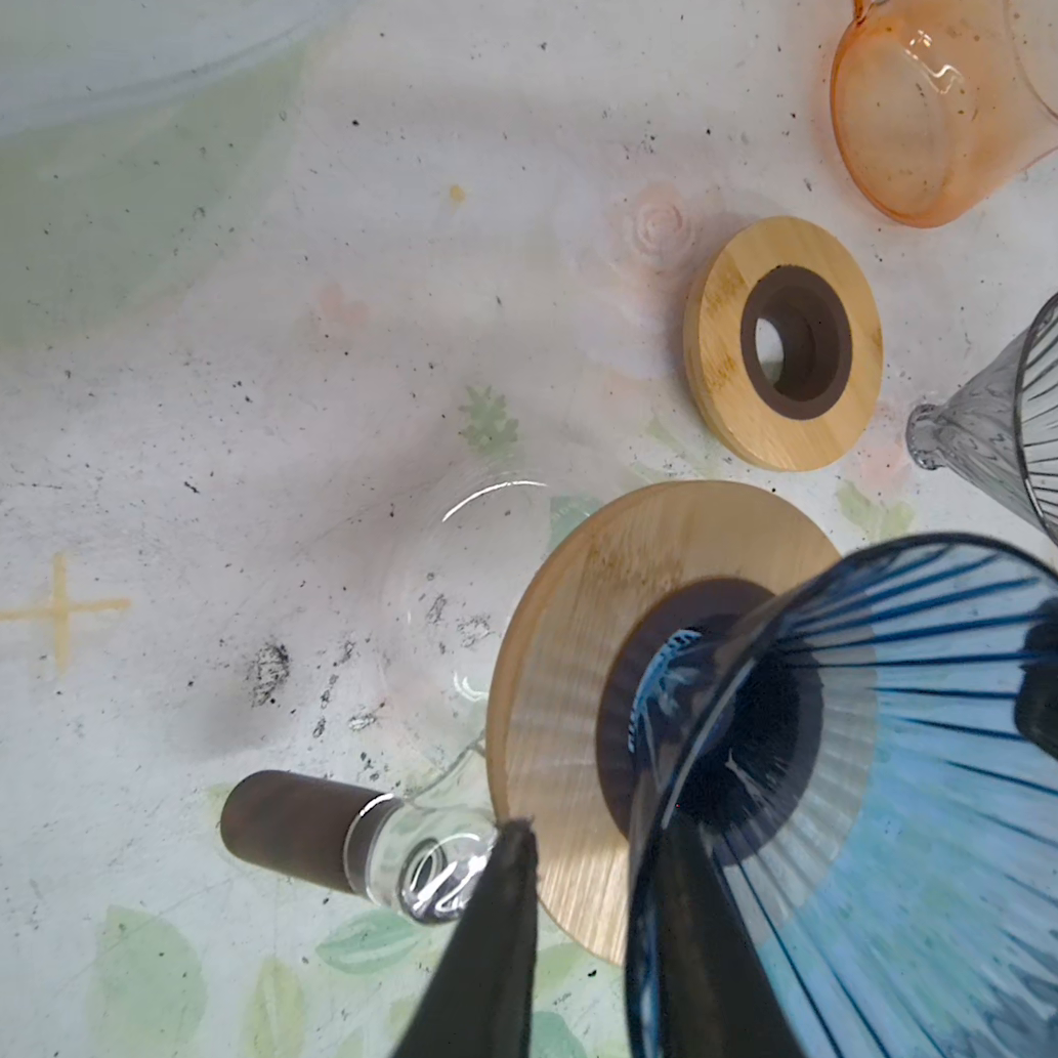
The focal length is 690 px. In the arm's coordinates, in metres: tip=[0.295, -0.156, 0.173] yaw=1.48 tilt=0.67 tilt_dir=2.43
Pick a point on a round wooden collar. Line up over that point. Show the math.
Round wooden collar: at (564, 687)
Spot straight below the gripper: (501, 766)
Gap right in the image ≈ 0.013 m
Gap up in the image ≈ 0.013 m
Image right, in the arm's axes = (cos(yaw), sin(yaw)) = (cos(1.48), sin(1.48)) = (0.091, 0.996)
Image up, in the arm's axes = (-sin(yaw), cos(yaw)) = (-0.996, 0.091)
Move = gap right · image right + gap up · image up = 0.013 · (0.091, 0.996) + 0.013 · (-0.996, 0.091) = (-0.012, 0.014) m
Goal = tip + move = (0.295, -0.156) + (-0.012, 0.014) = (0.283, -0.142) m
Distance to move = √((-0.012)² + 0.014²) = 0.018 m
Lined up already (within 0.02 m)? 0.018 < 0.02, so yes
